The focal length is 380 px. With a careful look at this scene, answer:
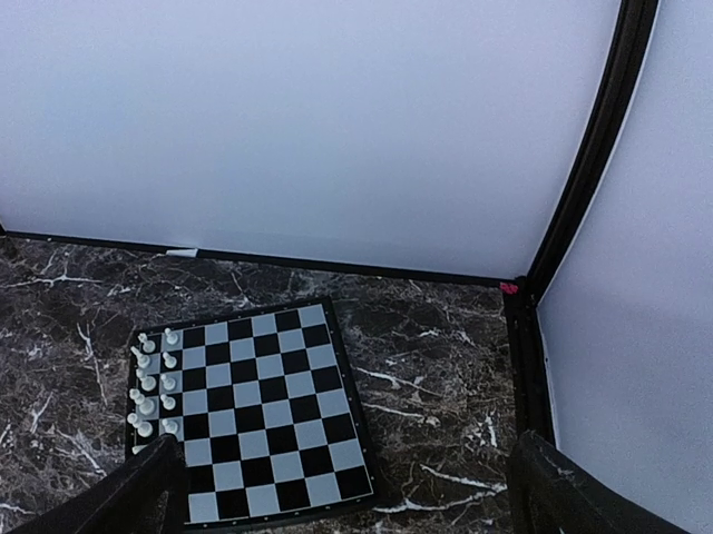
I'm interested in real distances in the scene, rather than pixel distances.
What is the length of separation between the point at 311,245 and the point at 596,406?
1.487 ft

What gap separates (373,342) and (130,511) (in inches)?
17.01

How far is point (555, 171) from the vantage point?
0.431 m

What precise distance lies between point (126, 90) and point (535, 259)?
2.121 feet

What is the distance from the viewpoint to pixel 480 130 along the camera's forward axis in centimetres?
41.4

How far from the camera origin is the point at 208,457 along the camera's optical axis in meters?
0.362

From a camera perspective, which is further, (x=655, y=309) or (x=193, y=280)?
(x=193, y=280)

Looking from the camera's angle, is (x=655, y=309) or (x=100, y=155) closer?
(x=655, y=309)

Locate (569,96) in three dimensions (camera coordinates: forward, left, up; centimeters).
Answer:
(35.7, -25.7, 19.8)

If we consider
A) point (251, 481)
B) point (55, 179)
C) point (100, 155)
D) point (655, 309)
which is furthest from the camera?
point (55, 179)

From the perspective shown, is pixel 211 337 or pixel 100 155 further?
pixel 100 155

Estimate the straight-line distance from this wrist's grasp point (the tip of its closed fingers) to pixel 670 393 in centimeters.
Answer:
31.3

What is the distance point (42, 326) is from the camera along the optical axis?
49.0cm

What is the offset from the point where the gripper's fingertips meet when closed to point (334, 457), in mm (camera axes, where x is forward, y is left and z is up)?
(273, 13, -147)

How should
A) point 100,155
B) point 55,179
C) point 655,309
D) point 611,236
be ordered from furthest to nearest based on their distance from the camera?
point 55,179 → point 100,155 → point 611,236 → point 655,309

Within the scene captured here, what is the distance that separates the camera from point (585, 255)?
16.95 inches

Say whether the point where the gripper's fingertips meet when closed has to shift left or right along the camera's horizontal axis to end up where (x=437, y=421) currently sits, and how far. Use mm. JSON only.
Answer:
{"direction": "right", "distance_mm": 105}

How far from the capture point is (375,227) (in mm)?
543

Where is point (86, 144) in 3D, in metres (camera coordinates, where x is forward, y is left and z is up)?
(0.497, 0.421, 0.201)

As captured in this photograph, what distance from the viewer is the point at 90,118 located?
46.2cm

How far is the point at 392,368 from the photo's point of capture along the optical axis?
0.459m

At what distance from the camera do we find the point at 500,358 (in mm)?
461

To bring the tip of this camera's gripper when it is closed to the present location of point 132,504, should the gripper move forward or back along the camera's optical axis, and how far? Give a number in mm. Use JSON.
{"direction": "back", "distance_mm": 29}

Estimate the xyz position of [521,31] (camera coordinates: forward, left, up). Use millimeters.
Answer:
(320, -185, 249)

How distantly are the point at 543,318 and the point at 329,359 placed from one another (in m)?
0.342

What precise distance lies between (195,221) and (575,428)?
62.4 centimetres

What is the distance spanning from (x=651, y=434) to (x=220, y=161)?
595mm
